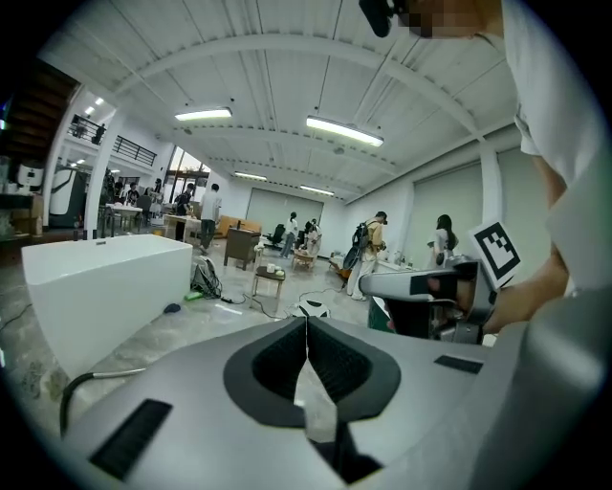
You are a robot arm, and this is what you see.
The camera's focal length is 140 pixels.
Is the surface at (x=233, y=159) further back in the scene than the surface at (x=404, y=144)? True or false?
true

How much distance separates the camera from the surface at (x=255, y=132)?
~2.42 m

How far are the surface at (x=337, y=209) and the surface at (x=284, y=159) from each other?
~2.37 m

